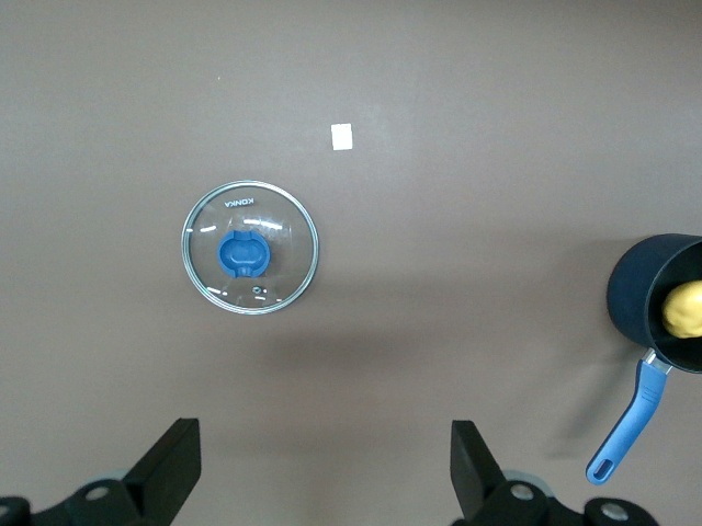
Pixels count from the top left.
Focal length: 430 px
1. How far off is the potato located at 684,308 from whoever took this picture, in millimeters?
510 mm or so.
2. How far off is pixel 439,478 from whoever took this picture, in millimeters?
616 mm or so.
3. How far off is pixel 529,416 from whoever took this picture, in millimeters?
604 mm or so.
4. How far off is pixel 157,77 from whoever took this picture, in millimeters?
501 mm or so.
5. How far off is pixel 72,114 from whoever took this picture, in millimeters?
504 mm or so.
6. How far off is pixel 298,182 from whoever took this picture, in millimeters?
531 mm or so.
